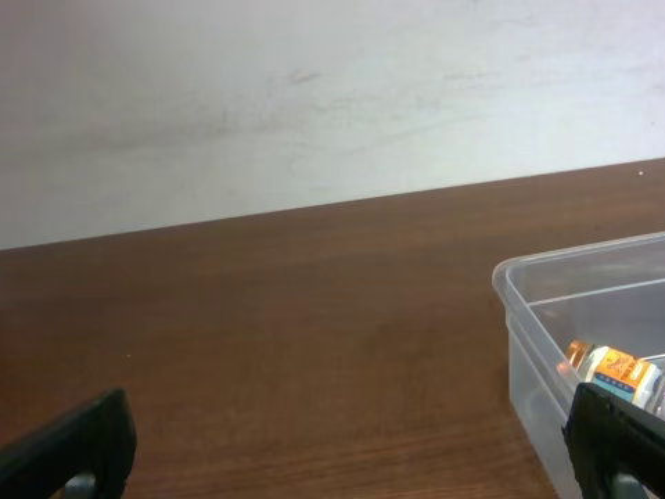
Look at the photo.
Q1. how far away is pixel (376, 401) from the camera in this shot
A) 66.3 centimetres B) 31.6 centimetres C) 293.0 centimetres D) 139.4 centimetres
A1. B)

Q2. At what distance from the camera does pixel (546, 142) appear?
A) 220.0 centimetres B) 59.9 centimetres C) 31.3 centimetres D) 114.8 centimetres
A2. B)

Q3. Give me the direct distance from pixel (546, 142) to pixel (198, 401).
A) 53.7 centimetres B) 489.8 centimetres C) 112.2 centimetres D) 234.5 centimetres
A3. A)

